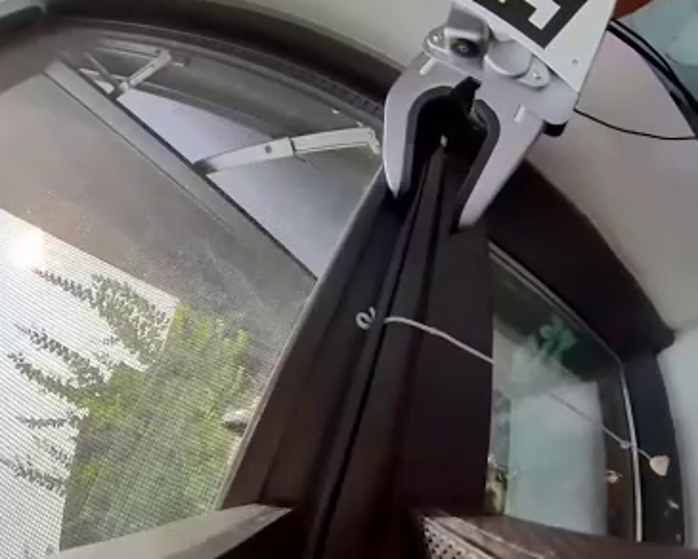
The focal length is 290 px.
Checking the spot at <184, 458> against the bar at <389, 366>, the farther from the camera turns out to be the spot at <184, 458>.
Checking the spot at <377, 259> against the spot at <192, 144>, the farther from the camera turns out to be the spot at <192, 144>.
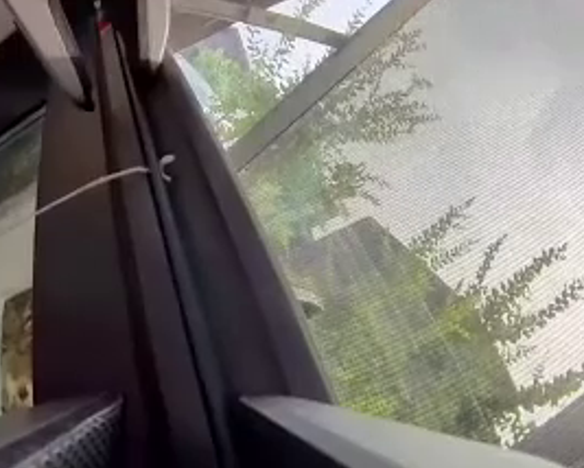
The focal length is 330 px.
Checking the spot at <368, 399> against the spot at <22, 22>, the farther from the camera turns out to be the spot at <368, 399>.
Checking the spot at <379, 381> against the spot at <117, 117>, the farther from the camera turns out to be the spot at <379, 381>.
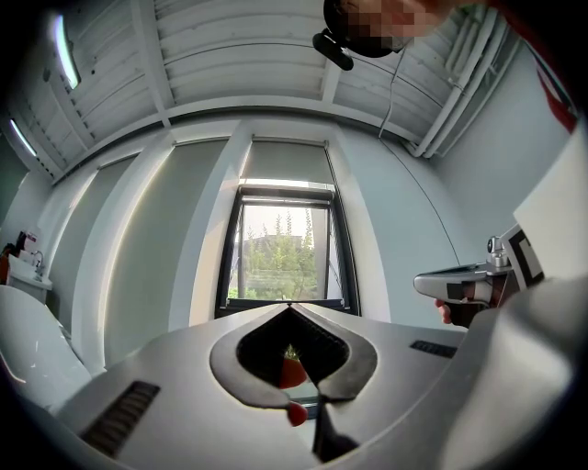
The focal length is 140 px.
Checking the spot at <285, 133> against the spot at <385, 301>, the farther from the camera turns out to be the spot at <285, 133>.
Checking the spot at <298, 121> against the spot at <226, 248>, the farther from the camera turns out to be the spot at <298, 121>.
